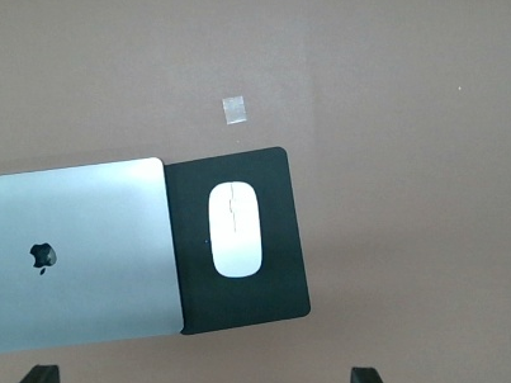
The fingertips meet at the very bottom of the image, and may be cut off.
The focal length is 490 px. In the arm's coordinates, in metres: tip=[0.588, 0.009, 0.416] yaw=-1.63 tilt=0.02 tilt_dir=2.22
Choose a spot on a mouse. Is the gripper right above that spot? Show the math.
Mouse: pixel (235, 225)
Spot straight below the gripper: (234, 210)
Error right in the picture ≈ 0.001 m
Error up in the picture ≈ -0.017 m
Picture right, in the arm's axes = (cos(yaw), sin(yaw)) = (cos(-1.63), sin(-1.63)) = (-0.059, -0.998)
Picture up, in the arm's axes = (-sin(yaw), cos(yaw)) = (0.998, -0.059)
Move = error right × picture right + error up × picture up = 0.001 × (-0.059, -0.998) + (-0.017) × (0.998, -0.059) = (-0.017, 0.000) m
New position = tip + move = (0.588, 0.009) + (-0.017, 0.000) = (0.571, 0.009) m
Length of the move = √((-0.017)² + 0.000²) = 0.017 m
Lined up (within 0.02 m)? 0.017 < 0.02, so yes
